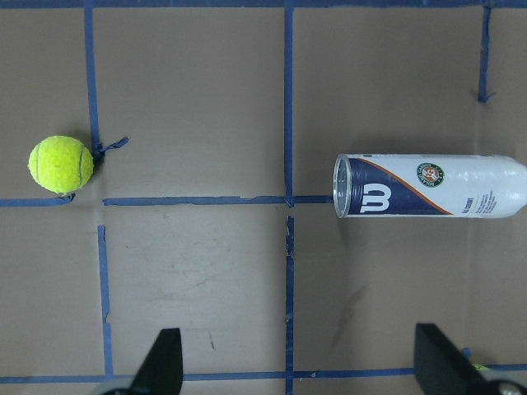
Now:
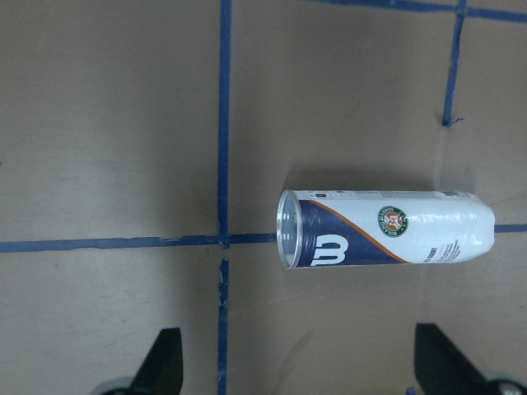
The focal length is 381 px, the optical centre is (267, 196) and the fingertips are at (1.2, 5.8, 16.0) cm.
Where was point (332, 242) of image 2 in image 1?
[377, 190]
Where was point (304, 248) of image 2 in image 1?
[353, 196]
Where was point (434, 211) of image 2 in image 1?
[468, 167]
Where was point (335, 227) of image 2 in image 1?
[379, 178]
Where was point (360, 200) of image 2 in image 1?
[401, 158]
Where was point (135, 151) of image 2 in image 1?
[222, 129]
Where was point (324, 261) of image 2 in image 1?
[371, 207]
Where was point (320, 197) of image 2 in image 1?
[367, 157]
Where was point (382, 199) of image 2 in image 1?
[421, 158]
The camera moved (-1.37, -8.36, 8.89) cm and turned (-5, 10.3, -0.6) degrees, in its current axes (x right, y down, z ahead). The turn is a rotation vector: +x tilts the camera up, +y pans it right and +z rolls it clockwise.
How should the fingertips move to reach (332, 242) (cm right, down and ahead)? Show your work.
Same point in image 1: (377, 190)
Lens distortion: small
With the camera's turn undone = (377, 190) rotated by (5, -10.3, 0.6) degrees = (306, 158)
Parallax in y = 158 - 242 = -84 px
Pixels from centre = 158 - 196 = -38 px
Depth = (focal length · move down - pixels from centre · move ahead) / parallax = (381 · (-8.36) - (-38) · 8.89) / (-84) = (-3185.16 - (-337.82)) / (-84) = -2847.34 / (-84) = 33.9 cm
Right of the camera = (x - centre x) · depth / focal length = (332 - 267) · 33.9 / 381 = 5.8 cm
Down from the camera = (y - centre y) · depth / focal length = (242 - 196) · 33.9 / 381 = 4.1 cm
From the fingertips = (right, down, depth) - fingertips = (5.8, 4.1, 33.9) - (1.2, 5.8, 16.0) = (4.6, -1.7, 17.9) cm
Is that point where the fingertips would close? no
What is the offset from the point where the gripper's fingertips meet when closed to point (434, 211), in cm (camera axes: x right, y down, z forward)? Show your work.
Same point in image 1: (468, 167)
Lens distortion: small
With the camera's turn undone = (468, 167) rotated by (5, -10.3, 0.6) degrees = (389, 138)
Parallax in y = 138 - 211 = -73 px
Pixels from centre = 138 - 196 = -58 px
Depth = (focal length · move down - pixels from centre · move ahead) / parallax = (381 · (-8.36) - (-58) · 8.89) / (-73) = (-3185.16 - (-515.62)) / (-73) = -2669.54 / (-73) = 36.6 cm
Right of the camera = (x - centre x) · depth / focal length = (434 - 267) · 36.6 / 381 = 16.0 cm
Down from the camera = (y - centre y) · depth / focal length = (211 - 196) · 36.6 / 381 = 1.4 cm
From the fingertips = (right, down, depth) - fingertips = (16.0, 1.4, 36.6) - (1.2, 5.8, 16.0) = (14.8, -4.4, 20.6) cm
Is that point where the fingertips would close? no
